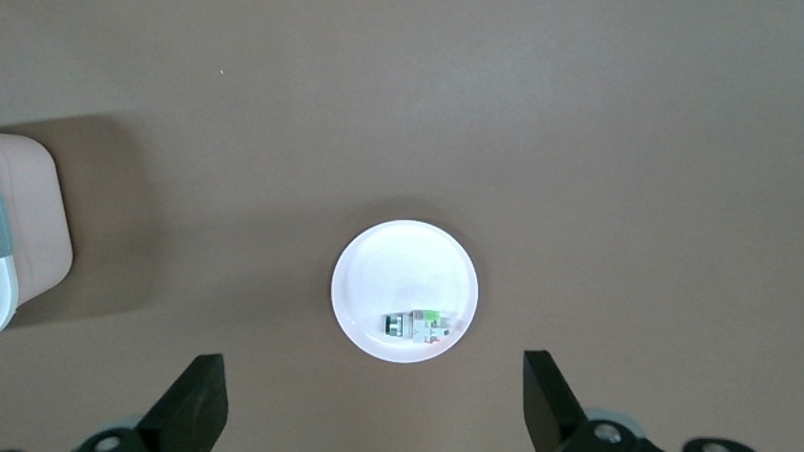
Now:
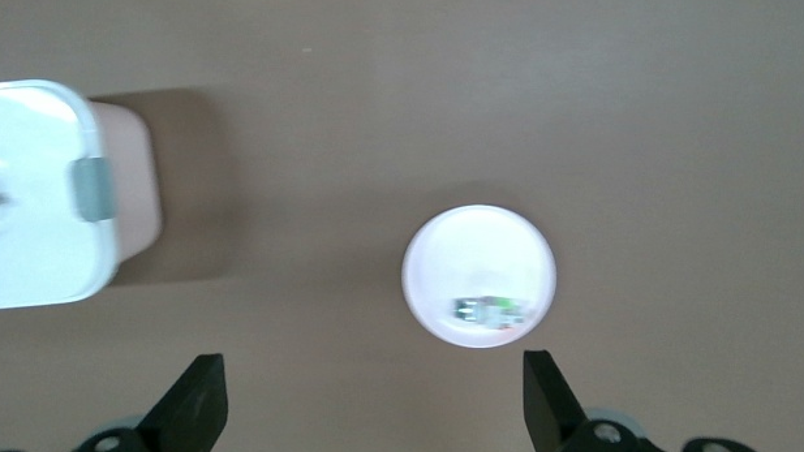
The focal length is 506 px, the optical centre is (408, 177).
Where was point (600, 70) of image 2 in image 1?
[511, 84]
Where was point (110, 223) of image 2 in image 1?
[6, 261]
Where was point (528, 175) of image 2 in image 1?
[448, 188]
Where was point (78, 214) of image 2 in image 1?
out of view
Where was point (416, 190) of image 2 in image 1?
[339, 209]
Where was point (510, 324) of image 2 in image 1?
[437, 337]
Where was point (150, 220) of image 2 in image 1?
[57, 255]
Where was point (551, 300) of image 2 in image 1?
[477, 310]
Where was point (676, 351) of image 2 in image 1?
[599, 350]
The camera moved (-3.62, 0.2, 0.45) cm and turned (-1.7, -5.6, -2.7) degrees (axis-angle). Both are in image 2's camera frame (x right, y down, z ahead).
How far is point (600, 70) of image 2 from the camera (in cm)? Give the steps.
Same point in image 1: (511, 84)
Lens distortion: small
With the camera's turn undone = (511, 84) rotated by (1.7, 5.6, 2.7) degrees = (569, 72)
Parallax in x = 569 − 600 = -31 px
Pixels from centre = 569 − 408 = 161 px
Depth = (focal length × move right − pixels from centre × move ahead) ÷ parallax = (506 × (-3.62) − 161 × 0.45) ÷ (-31) = (-1831.72 − 72.45) ÷ (-31) = -1904.17 ÷ (-31) = 61.4 cm
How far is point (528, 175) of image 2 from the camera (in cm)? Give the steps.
Same point in image 1: (448, 188)
Lens distortion: small
With the camera's turn undone = (448, 188) rotated by (1.7, 5.6, 2.7) degrees = (498, 176)
Parallax in x = 498 − 528 = -30 px
Pixels from centre = 498 − 408 = 90 px
Depth = (focal length × move right − pixels from centre × move ahead) ÷ parallax = (506 × (-3.62) − 90 × 0.45) ÷ (-30) = (-1831.72 − 40.5) ÷ (-30) = -1872.22 ÷ (-30) = 62.4 cm
